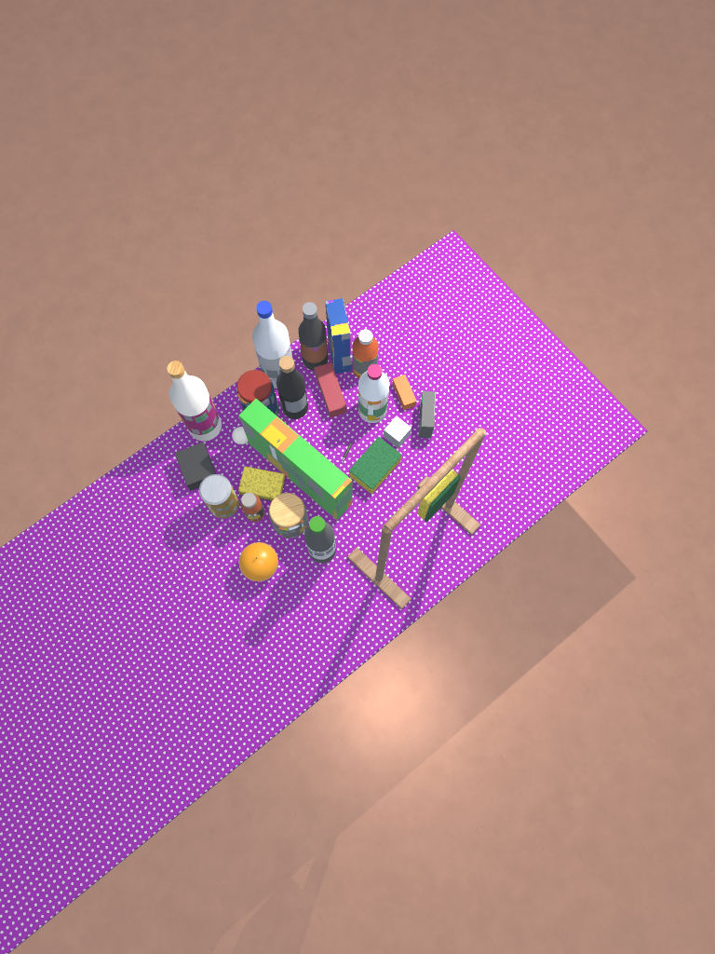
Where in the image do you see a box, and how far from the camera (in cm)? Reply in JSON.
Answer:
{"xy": [297, 459], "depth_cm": 153.0}

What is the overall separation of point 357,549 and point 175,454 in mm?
448

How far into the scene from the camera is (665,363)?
8.227 feet

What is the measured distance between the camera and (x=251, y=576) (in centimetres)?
157.8

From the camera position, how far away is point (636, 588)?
2.29m

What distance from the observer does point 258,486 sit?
65.54 inches

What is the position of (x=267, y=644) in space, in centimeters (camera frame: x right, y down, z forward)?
(-18.7, 34.8, 159.4)

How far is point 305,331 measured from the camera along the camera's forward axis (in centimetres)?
162.6

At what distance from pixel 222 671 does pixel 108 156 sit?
2.04 meters

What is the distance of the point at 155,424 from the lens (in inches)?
96.03

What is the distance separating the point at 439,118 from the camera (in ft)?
9.18

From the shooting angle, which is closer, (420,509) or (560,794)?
(420,509)

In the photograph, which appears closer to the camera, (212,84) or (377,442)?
(377,442)

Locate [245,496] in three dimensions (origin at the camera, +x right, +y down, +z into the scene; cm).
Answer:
(-23.2, 3.9, 158.0)

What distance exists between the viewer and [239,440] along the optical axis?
169.4cm

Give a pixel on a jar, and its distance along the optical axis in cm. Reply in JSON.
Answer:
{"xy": [257, 389], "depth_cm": 160.5}

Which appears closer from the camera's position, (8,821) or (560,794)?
(8,821)

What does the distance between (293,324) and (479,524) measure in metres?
1.18

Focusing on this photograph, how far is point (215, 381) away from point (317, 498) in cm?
98.5
